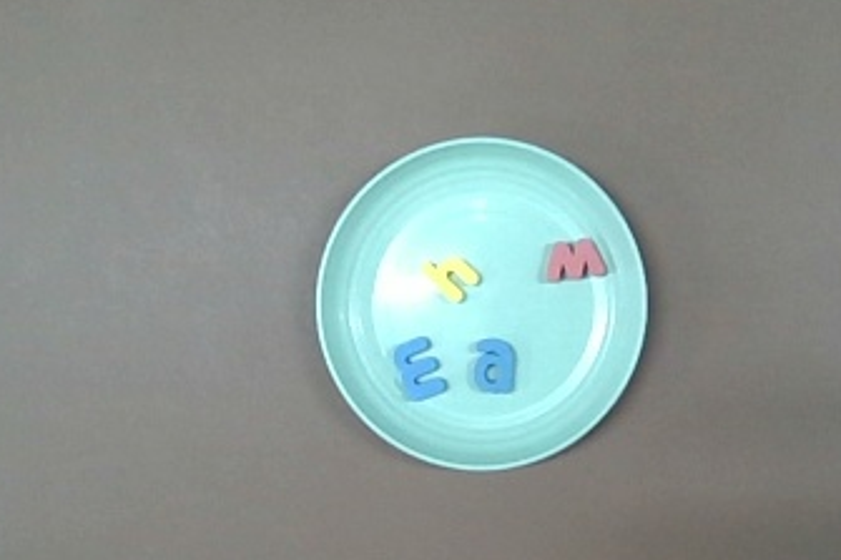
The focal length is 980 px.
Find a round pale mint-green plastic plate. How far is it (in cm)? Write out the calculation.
Position in the image: (556, 305)
Endpoints: (317, 303), (646, 303)
Apparent size = 646 − 317 = 329 px
Actual size ≈ 19.9 cm
Depth = focal length × actual size ÷ apparent size = 980 × 19.9 ÷ 329 = 59.3 cm
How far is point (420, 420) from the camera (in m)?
0.61
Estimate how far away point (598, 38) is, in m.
0.59
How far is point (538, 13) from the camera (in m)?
0.59
